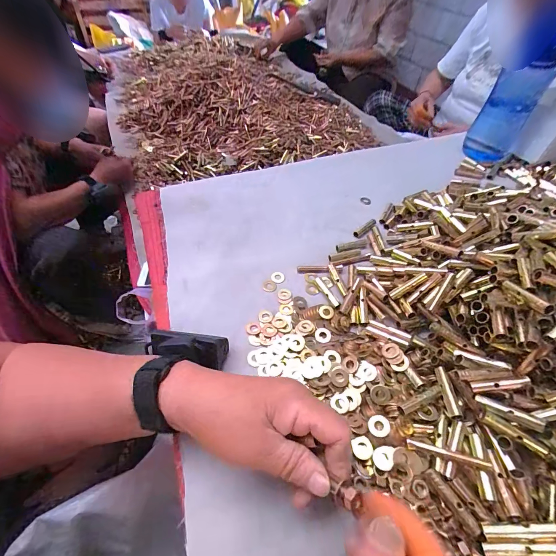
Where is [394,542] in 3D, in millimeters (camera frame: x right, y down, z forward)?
(60, 135, 155)

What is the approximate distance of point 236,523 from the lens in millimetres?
226

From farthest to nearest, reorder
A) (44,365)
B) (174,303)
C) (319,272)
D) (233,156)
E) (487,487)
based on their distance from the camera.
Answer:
(233,156) > (319,272) > (174,303) > (44,365) > (487,487)

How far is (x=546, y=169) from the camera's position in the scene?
0.526m

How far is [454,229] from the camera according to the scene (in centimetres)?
37.4

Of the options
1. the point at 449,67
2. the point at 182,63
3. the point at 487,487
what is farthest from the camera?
the point at 182,63

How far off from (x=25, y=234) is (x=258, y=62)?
52.07 inches

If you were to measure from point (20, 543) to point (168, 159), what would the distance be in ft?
2.683

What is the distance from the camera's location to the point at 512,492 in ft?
0.708

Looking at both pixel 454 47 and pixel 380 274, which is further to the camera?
pixel 454 47

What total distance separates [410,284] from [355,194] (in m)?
0.207

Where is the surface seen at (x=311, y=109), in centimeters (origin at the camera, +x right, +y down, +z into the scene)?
(11.8, -58.5, 105.4)

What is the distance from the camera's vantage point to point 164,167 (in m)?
0.841

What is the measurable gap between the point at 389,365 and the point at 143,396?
0.704 feet

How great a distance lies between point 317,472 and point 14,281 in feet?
2.562

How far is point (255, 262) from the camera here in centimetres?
37.8

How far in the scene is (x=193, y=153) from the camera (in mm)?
900

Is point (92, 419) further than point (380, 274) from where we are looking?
No

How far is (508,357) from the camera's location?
0.889 feet

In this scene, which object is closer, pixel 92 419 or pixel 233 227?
pixel 92 419

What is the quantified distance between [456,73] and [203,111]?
936 millimetres

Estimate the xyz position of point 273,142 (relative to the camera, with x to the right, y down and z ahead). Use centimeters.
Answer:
(-1.2, -36.1, 80.6)

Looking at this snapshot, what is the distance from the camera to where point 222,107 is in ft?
3.155
